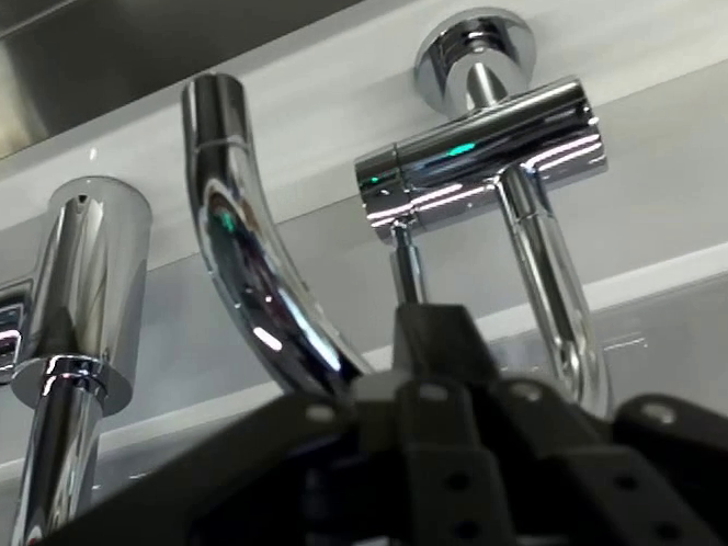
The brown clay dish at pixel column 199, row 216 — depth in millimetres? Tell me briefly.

I can't see the brown clay dish here.

depth from camera for the short faucet at pixel column 482, row 159
[millimetres] Tell me briefly.

It's roughly 318 millimeters from the lens.

What distance is the spot at pixel column 558, row 63 from the camera at in millimetres? Tell me briefly.

About 384 millimeters from the camera.

